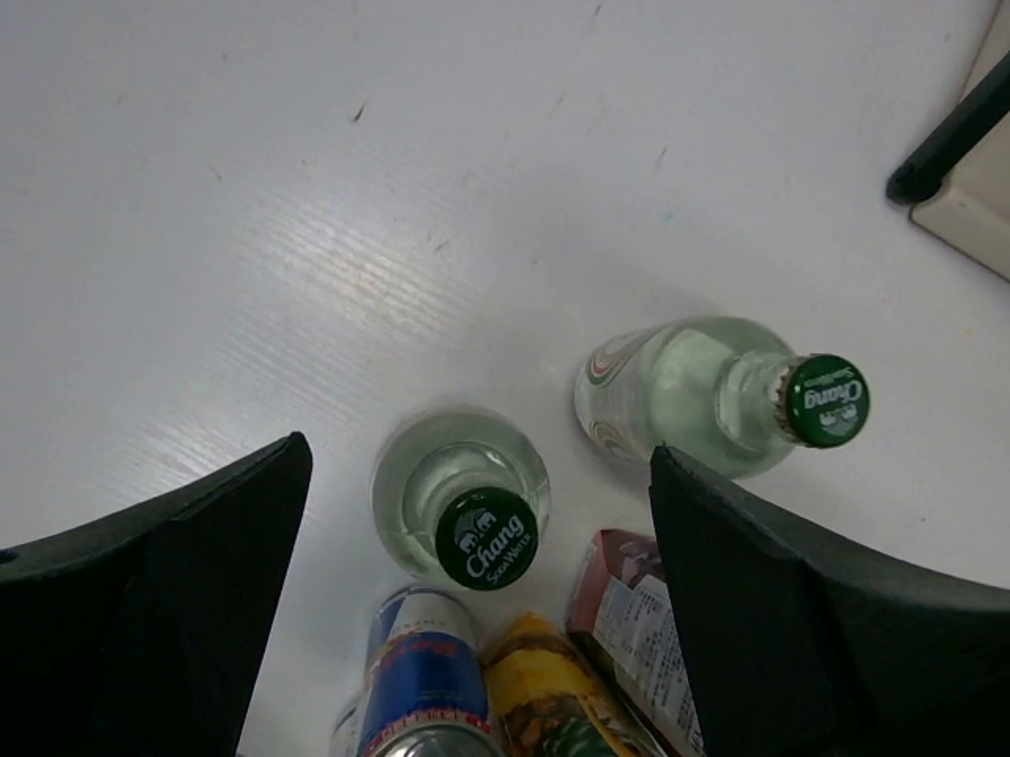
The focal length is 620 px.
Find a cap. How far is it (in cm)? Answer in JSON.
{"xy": [485, 532], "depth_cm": 15.6}
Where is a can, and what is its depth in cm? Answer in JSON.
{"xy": [426, 705], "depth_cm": 19.9}
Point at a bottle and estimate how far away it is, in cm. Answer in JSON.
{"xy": [461, 489], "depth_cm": 16.1}
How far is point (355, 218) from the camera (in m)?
0.317
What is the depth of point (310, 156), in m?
0.313
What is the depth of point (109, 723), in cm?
7.7
